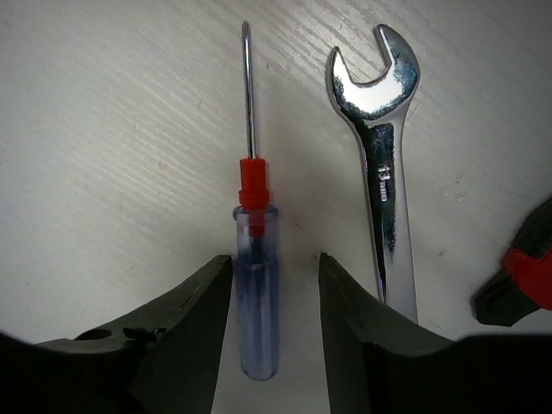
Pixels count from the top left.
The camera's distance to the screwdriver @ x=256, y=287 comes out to fifteen centimetres.
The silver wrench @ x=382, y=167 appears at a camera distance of fourteen centimetres.
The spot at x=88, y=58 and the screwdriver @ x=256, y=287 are ten centimetres apart.
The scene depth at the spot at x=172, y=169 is fourteen centimetres.
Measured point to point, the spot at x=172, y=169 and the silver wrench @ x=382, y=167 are seven centimetres apart.
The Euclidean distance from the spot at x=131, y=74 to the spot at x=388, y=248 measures eleven centimetres.
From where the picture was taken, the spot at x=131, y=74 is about thirteen centimetres away.
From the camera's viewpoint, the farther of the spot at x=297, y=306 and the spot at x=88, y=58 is the spot at x=297, y=306.
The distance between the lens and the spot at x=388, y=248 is fourteen centimetres.
